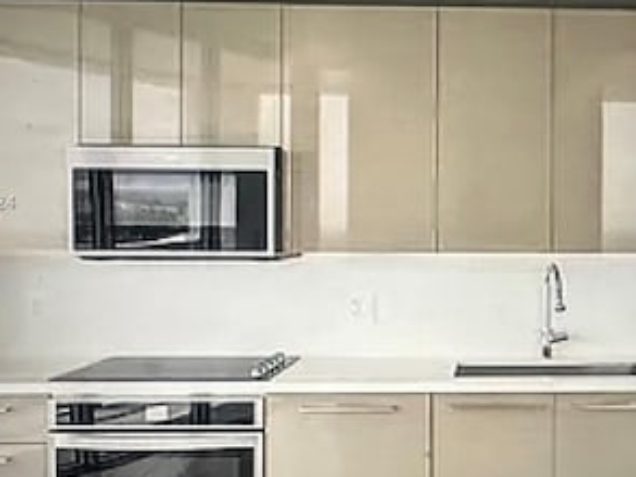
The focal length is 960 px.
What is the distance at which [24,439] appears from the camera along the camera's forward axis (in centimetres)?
360

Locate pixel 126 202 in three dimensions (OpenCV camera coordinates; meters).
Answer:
(-0.70, -0.14, 3.67)

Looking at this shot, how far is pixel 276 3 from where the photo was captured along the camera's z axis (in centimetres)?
382

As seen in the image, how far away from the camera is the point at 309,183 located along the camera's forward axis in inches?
146

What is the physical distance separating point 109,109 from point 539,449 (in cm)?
204

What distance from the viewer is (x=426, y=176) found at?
368 centimetres

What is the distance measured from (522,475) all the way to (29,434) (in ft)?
5.81

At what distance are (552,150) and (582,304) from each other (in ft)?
2.50

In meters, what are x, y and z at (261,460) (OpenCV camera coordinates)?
(-0.20, 0.80, 3.53)

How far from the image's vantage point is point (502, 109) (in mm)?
3650

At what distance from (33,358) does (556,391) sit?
216 cm

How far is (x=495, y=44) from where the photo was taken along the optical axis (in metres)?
3.64

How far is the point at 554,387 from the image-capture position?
3427 mm

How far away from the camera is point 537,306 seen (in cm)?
402

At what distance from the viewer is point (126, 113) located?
12.2 ft

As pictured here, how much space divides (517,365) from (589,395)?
50cm

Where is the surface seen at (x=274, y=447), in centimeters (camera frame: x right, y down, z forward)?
(-15, 75, 353)

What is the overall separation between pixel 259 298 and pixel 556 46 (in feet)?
5.28
